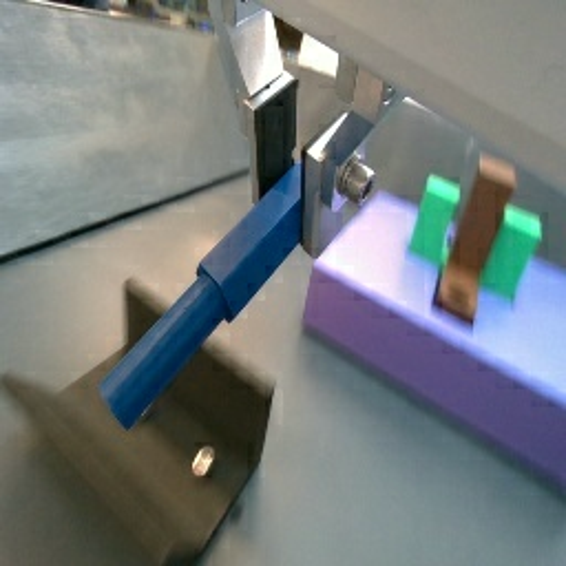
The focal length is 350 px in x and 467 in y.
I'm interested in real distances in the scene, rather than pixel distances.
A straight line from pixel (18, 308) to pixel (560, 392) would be forty centimetres long.
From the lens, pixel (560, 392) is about twenty-four centimetres away.
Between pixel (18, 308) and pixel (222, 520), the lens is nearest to pixel (222, 520).
